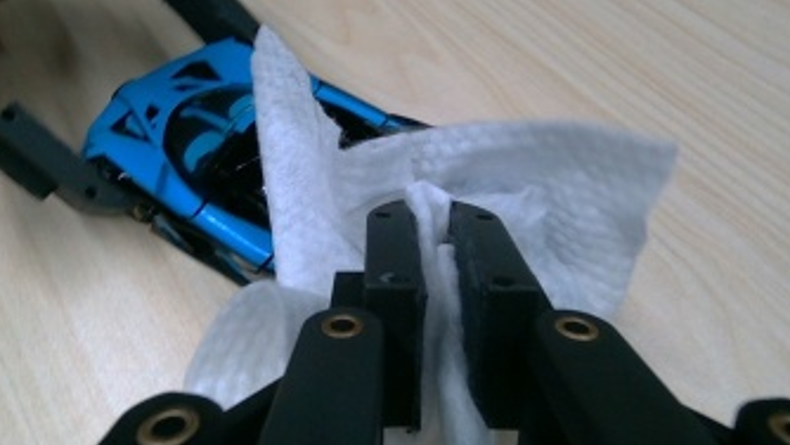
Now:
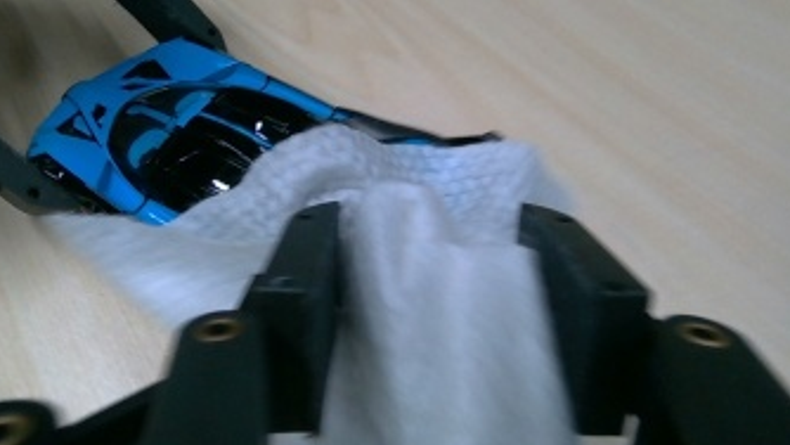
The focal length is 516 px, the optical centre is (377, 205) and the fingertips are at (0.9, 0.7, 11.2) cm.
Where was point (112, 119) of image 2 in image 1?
[166, 120]
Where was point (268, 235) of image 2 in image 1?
[342, 235]
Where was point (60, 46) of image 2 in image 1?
[101, 45]
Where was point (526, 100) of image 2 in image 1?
[567, 106]
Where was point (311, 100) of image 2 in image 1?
[364, 106]
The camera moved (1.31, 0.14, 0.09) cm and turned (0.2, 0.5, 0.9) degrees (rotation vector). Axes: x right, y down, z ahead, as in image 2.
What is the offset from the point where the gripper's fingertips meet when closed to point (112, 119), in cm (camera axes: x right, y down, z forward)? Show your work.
Match in image 1: (166, 120)
Lens distortion: small
Corrected for the turn = (166, 120) rotated by (-0.2, -0.5, -0.9) degrees = (160, 125)
Shift in x = 160 - 112 = 48 px
Pixels from centre = 160 - 377 = -217 px
Depth = (focal length * move right - pixels from centre * move ahead) / shift = (516 * 1.31 - (-217) * 0.09) / 48 = (675.96 - (-19.53)) / 48 = 695.49 / 48 = 14.5 cm
Right of the camera = (x - centre x) * depth / focal length = (112 - 377) * 14.5 / 516 = -7.4 cm
Down from the camera = (y - centre y) * depth / focal length = (119 - 205) * 14.5 / 516 = -2.4 cm
Offset = (right, down, depth) - fingertips = (-7.4, -2.4, 14.5) - (0.9, 0.7, 11.2) = (-8.3, -3.1, 3.3) cm
Between the fingers? no
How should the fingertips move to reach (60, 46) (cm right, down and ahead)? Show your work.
Match in image 1: (101, 45)
Lens distortion: small
Corrected for the turn = (101, 45) rotated by (-0.2, -0.5, -0.9) degrees = (93, 51)
Shift in x = 93 - 60 = 33 px
Pixels from centre = 93 - 377 = -284 px
Depth = (focal length * move right - pixels from centre * move ahead) / shift = (516 * 1.31 - (-284) * 0.09) / 33 = (675.96 - (-25.56)) / 33 = 701.52 / 33 = 21.3 cm
Right of the camera ~ -13.2 cm
Down from the camera ~ -6.7 cm
Offset = (right, down, depth) - fingertips = (-13.2, -6.7, 21.3) - (0.9, 0.7, 11.2) = (-14.1, -7.4, 10.1) cm
Between the fingers? no
